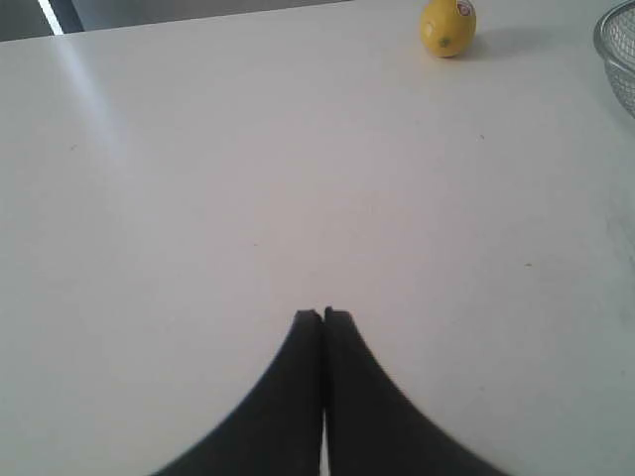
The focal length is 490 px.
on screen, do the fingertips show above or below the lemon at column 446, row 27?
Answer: below
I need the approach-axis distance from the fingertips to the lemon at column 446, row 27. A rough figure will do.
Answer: roughly 40 centimeters
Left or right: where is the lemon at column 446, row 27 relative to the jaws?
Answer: right
